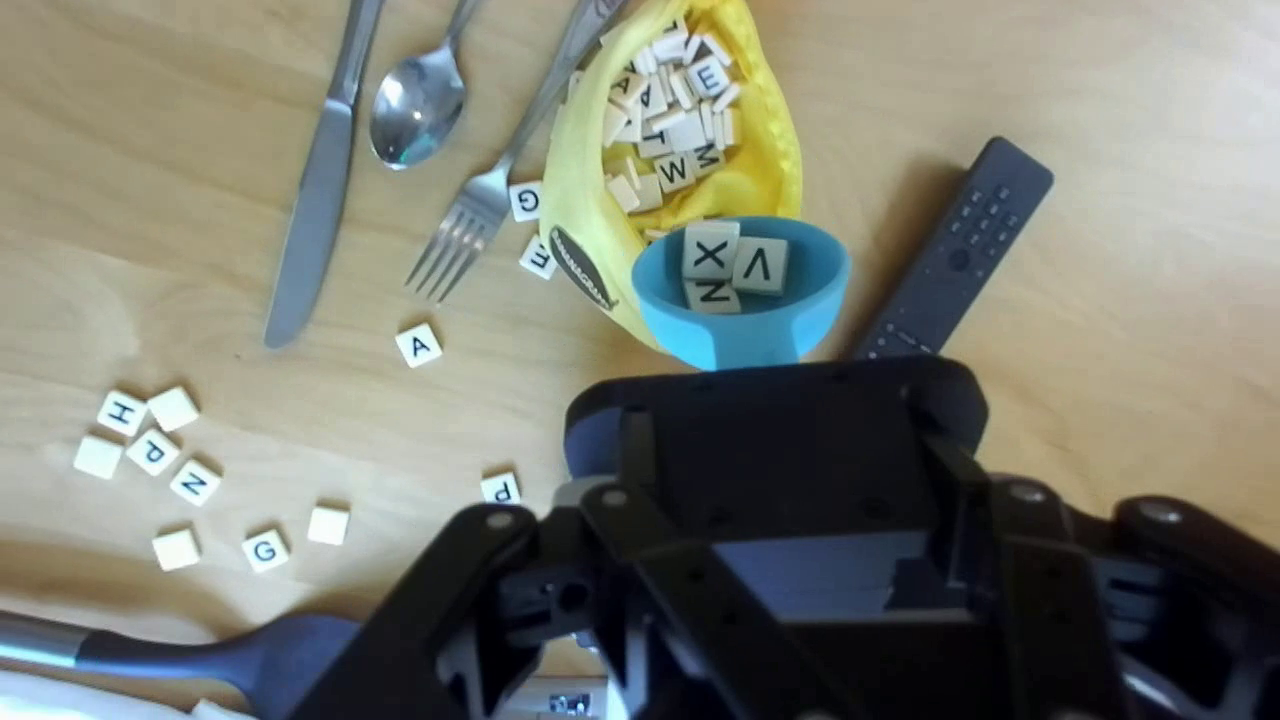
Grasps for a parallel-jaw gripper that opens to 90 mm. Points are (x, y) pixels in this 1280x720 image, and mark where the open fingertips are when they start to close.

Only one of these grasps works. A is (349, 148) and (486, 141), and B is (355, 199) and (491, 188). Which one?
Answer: A

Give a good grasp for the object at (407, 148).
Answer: [[364, 81], [473, 139]]

